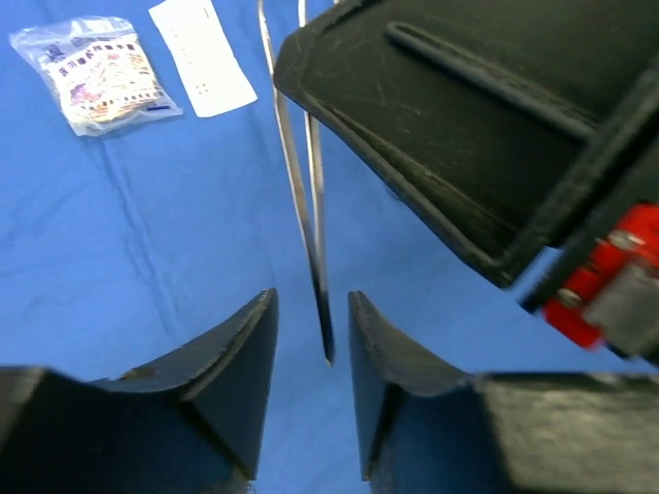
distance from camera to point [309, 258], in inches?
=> Roughly 14.7 in from the viewpoint.
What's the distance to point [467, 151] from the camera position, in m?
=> 0.076 m.
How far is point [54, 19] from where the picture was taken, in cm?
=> About 36.8 cm.
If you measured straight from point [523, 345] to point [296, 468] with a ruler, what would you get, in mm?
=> Just about 256 mm.
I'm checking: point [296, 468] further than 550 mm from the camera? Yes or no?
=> No.
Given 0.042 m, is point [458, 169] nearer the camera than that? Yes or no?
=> No.
